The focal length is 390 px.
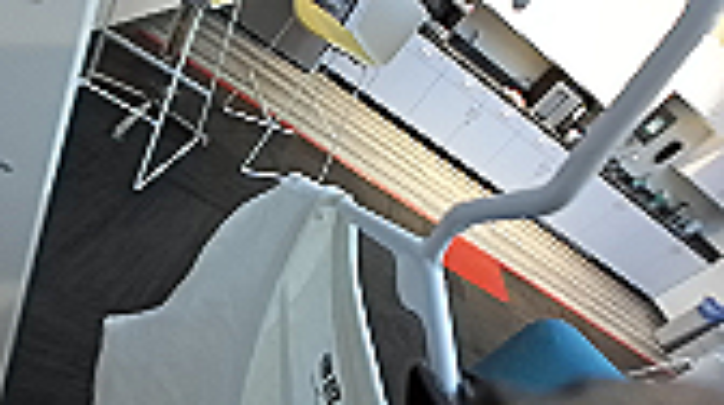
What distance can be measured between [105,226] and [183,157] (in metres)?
0.635

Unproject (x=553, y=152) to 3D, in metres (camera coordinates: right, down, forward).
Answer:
(1.851, -0.568, 3.624)

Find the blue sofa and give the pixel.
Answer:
[540,359]

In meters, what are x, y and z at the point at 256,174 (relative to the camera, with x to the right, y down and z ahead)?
(-0.618, -0.239, 2.379)

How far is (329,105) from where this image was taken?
10.860 ft

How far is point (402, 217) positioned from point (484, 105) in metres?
1.307

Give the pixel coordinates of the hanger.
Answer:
(562, 183)

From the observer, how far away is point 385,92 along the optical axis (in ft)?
11.008

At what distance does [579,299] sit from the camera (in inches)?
147.74

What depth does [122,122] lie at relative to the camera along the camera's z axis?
1962mm

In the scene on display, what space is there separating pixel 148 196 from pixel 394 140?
7.521ft

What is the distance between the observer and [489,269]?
3293 mm

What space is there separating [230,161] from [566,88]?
295.3cm

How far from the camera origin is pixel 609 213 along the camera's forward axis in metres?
4.001

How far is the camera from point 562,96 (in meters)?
3.444

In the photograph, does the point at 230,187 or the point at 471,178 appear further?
the point at 471,178

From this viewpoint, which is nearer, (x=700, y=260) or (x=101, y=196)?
(x=101, y=196)

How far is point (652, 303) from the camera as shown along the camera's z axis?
4.550 meters

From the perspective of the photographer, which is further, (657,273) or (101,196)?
(657,273)
